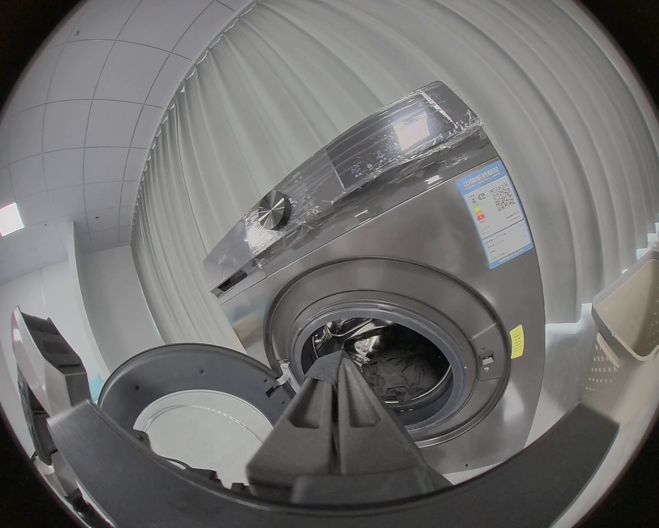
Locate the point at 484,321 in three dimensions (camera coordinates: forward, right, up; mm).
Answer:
(185, 208, -78)

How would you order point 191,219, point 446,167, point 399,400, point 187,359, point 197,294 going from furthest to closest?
point 197,294 > point 191,219 > point 399,400 > point 187,359 > point 446,167

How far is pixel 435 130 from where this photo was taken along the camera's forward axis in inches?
6.09

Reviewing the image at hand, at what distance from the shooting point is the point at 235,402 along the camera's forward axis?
264 mm

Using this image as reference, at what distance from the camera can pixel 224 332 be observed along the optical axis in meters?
1.17

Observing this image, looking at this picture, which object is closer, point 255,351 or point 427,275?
point 427,275

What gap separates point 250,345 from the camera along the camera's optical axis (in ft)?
1.29

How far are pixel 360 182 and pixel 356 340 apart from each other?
1.919 feet

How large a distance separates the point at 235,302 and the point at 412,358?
496 mm

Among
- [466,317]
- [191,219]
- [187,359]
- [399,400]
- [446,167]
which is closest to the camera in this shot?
[446,167]

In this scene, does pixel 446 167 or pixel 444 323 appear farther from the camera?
pixel 444 323

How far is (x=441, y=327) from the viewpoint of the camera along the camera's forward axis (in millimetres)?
215

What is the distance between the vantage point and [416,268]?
21.0 cm

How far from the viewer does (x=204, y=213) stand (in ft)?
3.20

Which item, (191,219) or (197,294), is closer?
(191,219)

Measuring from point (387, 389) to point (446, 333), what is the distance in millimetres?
307

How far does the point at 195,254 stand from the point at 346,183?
1.37 m

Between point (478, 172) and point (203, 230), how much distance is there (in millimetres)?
1335

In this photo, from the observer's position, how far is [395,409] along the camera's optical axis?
0.34 metres

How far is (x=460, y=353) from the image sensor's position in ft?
0.68

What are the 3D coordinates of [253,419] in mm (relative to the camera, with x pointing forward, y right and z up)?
(265, -153, -311)

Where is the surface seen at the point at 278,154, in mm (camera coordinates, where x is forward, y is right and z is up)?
(764, -251, 532)

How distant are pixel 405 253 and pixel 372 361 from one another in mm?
475
